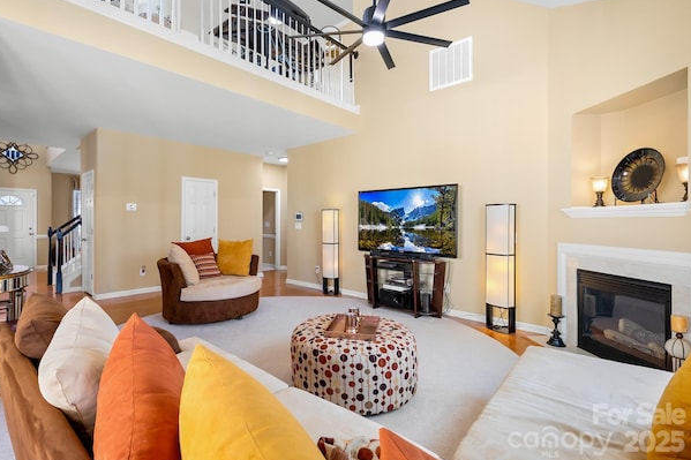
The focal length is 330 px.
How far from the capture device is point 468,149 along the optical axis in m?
4.06

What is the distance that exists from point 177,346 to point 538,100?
3998 mm

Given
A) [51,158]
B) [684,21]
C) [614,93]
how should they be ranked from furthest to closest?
[51,158]
[614,93]
[684,21]

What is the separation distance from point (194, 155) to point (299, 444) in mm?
6065

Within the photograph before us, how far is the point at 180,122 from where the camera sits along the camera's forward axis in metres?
4.51

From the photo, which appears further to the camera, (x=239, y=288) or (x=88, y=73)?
(x=239, y=288)

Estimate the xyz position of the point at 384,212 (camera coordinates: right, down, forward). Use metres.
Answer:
(0.56, -0.25, 4.76)

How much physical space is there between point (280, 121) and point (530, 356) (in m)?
3.91

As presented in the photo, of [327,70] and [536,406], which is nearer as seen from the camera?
[536,406]

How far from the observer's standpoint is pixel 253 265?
4.54m

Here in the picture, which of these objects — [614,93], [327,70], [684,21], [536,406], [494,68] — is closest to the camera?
[536,406]

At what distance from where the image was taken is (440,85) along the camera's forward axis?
4305 mm

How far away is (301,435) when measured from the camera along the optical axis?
666mm

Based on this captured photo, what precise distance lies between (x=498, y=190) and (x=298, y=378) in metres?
3.02

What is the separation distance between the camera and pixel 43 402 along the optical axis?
92cm

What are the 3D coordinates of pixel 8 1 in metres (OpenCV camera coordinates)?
(-2.33, -1.58, 2.25)

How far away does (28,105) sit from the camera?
3826mm

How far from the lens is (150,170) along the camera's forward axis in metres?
5.29

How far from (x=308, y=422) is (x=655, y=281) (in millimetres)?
2763

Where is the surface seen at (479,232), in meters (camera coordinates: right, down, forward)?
(1.61, 0.03, 4.00)

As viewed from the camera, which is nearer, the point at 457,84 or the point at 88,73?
the point at 88,73

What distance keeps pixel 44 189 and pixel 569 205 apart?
10276 millimetres

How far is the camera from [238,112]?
13.4 ft
